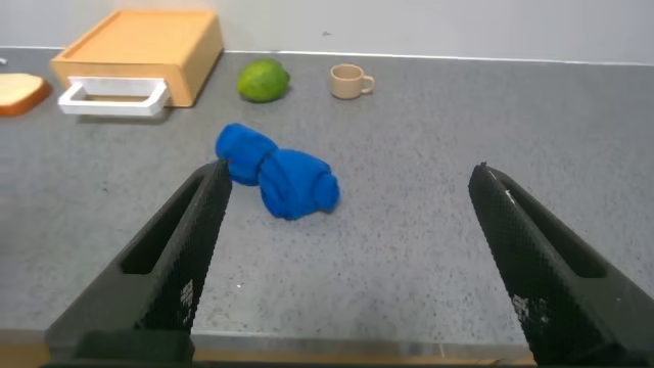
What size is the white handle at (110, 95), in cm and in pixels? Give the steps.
Actual span ≈ 15.4 cm
Opposite edges: (61, 95), (169, 97)
Span in the image = sqrt((169 - 61)^2 + (97 - 95)^2) = 108 px
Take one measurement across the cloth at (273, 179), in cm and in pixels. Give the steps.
Actual span ≈ 6.7 cm
Opposite edges: (263, 201), (287, 149)
Span in the image = sqrt((287 - 263)^2 + (201 - 149)^2) = 57 px
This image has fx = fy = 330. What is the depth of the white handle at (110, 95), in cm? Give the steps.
Distance = focal length * actual span / span in the image = 330 * 15.4 / 108 = 47.1 cm
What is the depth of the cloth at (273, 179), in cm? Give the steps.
Distance = focal length * actual span / span in the image = 330 * 6.7 / 57 = 38.8 cm
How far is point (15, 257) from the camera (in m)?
0.352
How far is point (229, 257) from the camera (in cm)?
35.5
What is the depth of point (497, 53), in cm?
66.6
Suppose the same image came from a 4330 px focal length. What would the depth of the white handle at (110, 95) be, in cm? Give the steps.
Distance = focal length * actual span / span in the image = 4330 * 15.4 / 108 = 617.4 cm
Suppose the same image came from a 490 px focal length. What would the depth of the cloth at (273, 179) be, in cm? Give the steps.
Distance = focal length * actual span / span in the image = 490 * 6.7 / 57 = 57.6 cm
